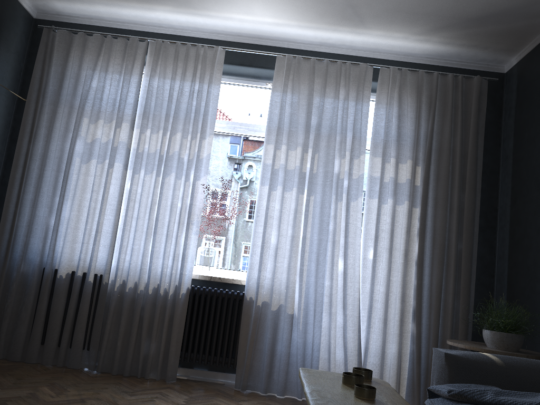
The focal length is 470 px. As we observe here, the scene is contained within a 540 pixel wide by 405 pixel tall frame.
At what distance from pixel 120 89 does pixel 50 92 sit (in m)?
0.58

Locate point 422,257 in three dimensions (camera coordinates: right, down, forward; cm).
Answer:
(122, 38, 373)

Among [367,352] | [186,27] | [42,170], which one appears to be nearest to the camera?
[367,352]

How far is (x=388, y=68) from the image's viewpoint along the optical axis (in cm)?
401

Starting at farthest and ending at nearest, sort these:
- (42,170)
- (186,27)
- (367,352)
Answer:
1. (186,27)
2. (42,170)
3. (367,352)

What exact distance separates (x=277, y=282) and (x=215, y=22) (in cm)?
229

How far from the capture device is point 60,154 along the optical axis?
3.89 meters

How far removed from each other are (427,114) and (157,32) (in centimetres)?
251

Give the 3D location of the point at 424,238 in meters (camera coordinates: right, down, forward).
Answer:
(1.24, 0.23, 3.75)

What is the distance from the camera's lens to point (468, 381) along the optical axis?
249cm

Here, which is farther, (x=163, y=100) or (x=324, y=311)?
(x=163, y=100)

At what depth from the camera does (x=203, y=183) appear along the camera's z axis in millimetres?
3869

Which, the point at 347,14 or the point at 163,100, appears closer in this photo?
the point at 347,14

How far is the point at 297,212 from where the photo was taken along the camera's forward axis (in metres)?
3.78

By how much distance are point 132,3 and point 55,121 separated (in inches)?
46.6

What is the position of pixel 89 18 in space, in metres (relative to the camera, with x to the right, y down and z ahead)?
(-1.64, -1.73, 4.23)

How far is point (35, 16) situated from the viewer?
424 cm

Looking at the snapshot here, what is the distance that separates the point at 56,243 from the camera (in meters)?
3.81

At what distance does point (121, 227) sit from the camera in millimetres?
3789

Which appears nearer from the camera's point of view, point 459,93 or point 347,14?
point 347,14

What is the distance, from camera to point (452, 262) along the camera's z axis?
12.2ft

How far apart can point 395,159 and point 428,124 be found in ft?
1.39

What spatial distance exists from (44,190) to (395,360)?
124 inches
